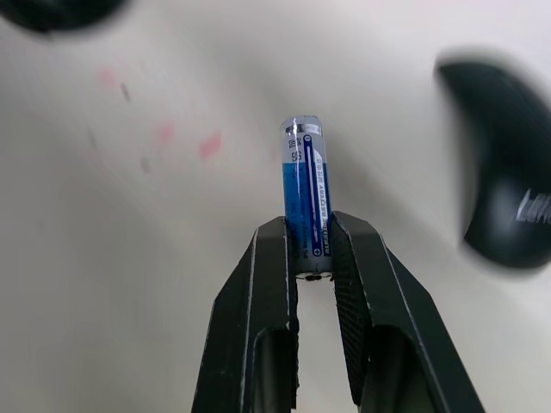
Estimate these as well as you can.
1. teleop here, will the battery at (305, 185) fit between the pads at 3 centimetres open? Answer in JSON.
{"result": true}
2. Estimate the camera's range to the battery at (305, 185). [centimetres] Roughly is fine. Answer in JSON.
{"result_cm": 10}
